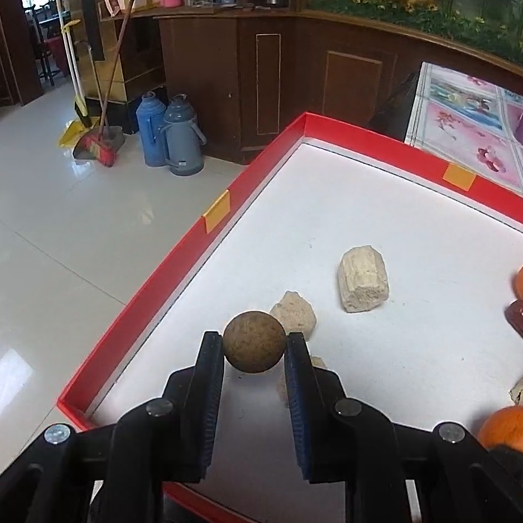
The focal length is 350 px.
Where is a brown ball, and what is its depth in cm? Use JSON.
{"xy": [252, 337], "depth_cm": 11.7}
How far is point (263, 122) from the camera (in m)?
1.507
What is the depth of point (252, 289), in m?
0.180
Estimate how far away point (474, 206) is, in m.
0.238
